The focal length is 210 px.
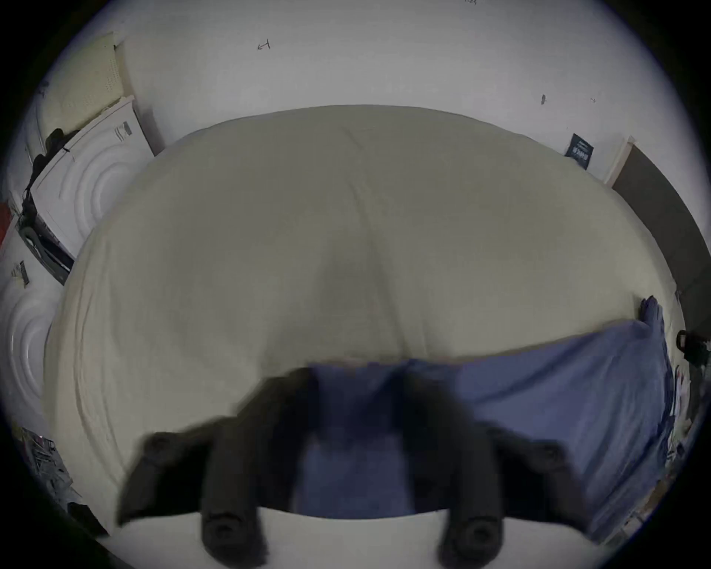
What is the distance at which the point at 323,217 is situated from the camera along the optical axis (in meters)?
0.18

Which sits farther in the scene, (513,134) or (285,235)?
(513,134)

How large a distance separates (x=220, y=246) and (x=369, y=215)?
5.52 inches

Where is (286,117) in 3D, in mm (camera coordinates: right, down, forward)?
(-182, -436, 412)

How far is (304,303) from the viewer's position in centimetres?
13.7

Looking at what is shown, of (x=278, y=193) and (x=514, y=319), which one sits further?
(x=278, y=193)

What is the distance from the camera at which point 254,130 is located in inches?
14.62

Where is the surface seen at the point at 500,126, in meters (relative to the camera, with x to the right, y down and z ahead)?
(0.516, -0.569, 0.482)

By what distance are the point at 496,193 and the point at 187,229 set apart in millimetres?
374

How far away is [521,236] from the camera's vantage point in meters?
0.17

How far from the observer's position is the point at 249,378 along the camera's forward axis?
112mm

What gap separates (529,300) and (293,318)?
18.2 cm

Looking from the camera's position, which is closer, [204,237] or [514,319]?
[514,319]

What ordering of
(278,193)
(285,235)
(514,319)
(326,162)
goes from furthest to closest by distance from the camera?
1. (326,162)
2. (278,193)
3. (285,235)
4. (514,319)

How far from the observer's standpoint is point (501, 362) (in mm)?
126

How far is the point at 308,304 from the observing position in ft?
0.45

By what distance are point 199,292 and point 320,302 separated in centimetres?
10.7

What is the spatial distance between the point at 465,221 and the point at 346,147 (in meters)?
0.20

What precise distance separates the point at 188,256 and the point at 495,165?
0.43 metres

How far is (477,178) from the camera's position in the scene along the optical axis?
0.727 feet

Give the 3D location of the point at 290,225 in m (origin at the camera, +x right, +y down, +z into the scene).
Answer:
(-0.058, -0.054, 0.176)

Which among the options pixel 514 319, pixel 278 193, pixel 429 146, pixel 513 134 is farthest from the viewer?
pixel 513 134

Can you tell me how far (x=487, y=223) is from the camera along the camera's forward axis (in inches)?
6.93
